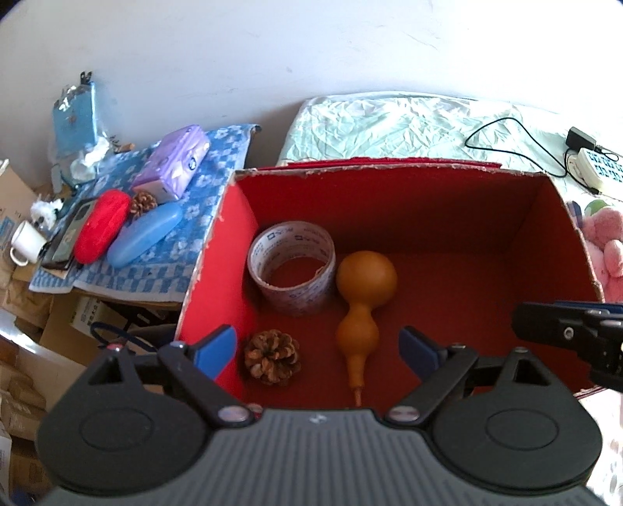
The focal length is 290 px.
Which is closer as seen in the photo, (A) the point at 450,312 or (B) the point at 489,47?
(A) the point at 450,312

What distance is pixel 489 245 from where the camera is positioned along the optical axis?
280 mm

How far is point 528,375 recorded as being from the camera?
0.235ft

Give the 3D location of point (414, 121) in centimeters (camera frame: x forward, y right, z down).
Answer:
(46.3, 16.8, -24.7)

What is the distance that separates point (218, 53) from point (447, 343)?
0.661m

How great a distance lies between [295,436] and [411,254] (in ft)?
0.918

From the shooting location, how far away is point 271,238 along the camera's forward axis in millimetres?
290

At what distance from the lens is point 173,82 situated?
1.743 ft

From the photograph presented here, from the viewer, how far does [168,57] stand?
1.554 feet

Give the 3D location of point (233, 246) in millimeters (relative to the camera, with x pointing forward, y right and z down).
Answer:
(240, -74, -10)

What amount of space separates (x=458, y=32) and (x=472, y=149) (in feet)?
0.837

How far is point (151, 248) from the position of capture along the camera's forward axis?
401 millimetres

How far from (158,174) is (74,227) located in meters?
0.272

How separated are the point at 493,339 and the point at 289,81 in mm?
592

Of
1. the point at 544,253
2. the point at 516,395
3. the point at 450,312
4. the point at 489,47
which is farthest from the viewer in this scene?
the point at 489,47

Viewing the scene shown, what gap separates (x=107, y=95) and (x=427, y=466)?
91.7 centimetres

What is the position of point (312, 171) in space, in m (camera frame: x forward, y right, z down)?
(0.227, -0.007, -0.070)

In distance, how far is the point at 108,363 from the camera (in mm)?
71

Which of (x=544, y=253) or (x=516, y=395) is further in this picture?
(x=544, y=253)

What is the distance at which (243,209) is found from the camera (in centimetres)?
25.7

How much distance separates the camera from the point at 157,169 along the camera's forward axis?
415 millimetres

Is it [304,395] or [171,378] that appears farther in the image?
[304,395]

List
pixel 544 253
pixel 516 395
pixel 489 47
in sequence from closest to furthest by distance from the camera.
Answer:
pixel 516 395 → pixel 544 253 → pixel 489 47
